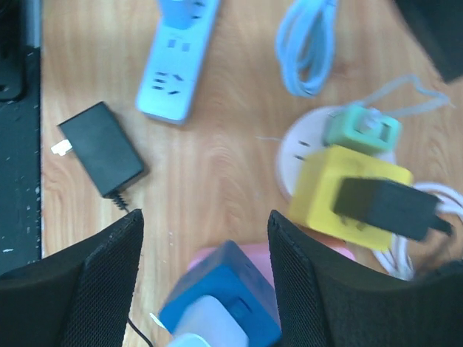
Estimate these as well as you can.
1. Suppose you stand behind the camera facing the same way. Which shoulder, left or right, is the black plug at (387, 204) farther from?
left
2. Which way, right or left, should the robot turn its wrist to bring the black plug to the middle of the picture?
right
